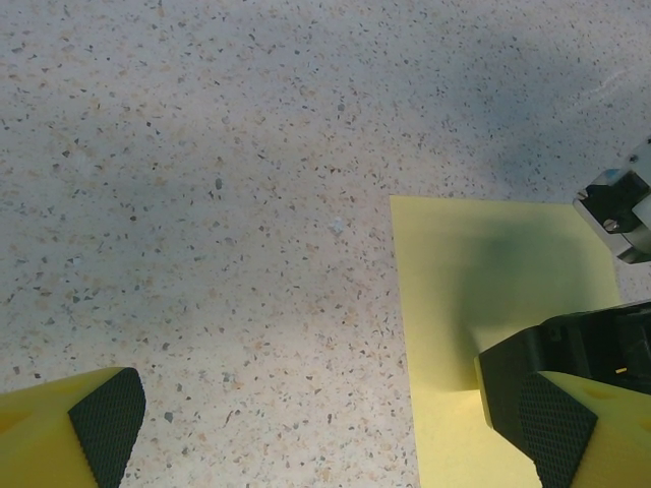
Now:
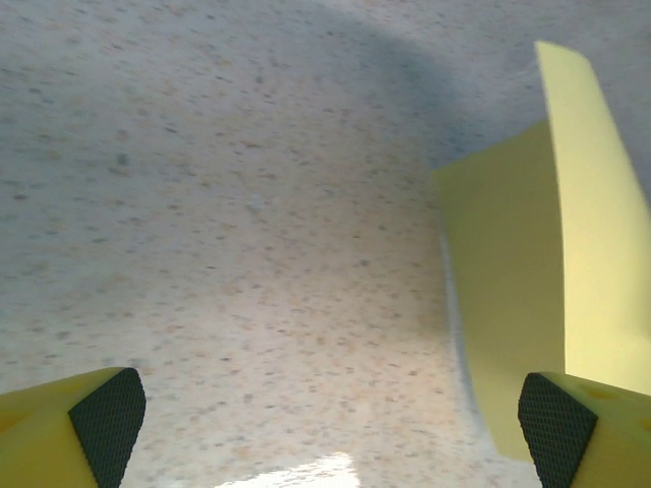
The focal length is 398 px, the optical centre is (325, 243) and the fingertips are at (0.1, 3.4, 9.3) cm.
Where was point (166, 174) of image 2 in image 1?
[256, 197]
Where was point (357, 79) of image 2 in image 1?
[432, 104]
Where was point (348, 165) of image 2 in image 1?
[425, 187]
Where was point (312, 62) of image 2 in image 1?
[389, 89]
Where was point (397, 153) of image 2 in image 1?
[472, 175]
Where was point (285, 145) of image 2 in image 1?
[364, 169]
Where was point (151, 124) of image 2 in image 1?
[244, 151]
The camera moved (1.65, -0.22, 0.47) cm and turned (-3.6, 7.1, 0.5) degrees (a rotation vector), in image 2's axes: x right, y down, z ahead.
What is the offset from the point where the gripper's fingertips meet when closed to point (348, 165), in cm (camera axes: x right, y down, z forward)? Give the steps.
Same point in image 1: (425, 187)
Lens distortion: small
Without the rotation = (425, 187) rotated by (3.6, -7.1, -0.5) degrees = (374, 162)
Disparity in x = 374 - 348 = 26 px
Pixels from centre = 374 - 325 = 49 px
Depth = (focal length · move right - pixels from centre · move ahead) / disparity = (398 · 1.65 - 49 · 0.47) / 26 = (656.7 - 23.03) / 26 = 633.67 / 26 = 24.4 cm
Right of the camera = (x - centre x) · depth / focal length = (348 - 325) · 24.4 / 398 = 1.4 cm
Down from the camera = (y - centre y) · depth / focal length = (165 - 243) · 24.4 / 398 = -4.8 cm
Offset = (right, down, depth) - fingertips = (1.4, -4.8, 24.4) - (0.1, 3.4, 9.3) = (1.3, -8.2, 15.1) cm
Would the fingertips close on that exact spot? no
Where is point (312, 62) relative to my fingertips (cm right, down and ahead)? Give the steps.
Same point in image 1: (389, 89)
Lens distortion: small
Without the rotation = (389, 89) rotated by (3.6, -7.1, -0.5) degrees = (339, 61)
Disparity in x = 339 - 312 = 27 px
Pixels from centre = 339 - 325 = 14 px
Depth = (focal length · move right - pixels from centre · move ahead) / disparity = (398 · 1.65 - 14 · 0.47) / 27 = (656.7 - 6.58) / 27 = 650.12 / 27 = 24.1 cm
Right of the camera = (x - centre x) · depth / focal length = (312 - 325) · 24.1 / 398 = -0.8 cm
Down from the camera = (y - centre y) · depth / focal length = (62 - 243) · 24.1 / 398 = -11.0 cm
Offset = (right, down, depth) - fingertips = (-0.8, -11.0, 24.1) - (0.1, 3.4, 9.3) = (-0.9, -14.4, 14.8) cm
Would the fingertips close on that exact spot? no
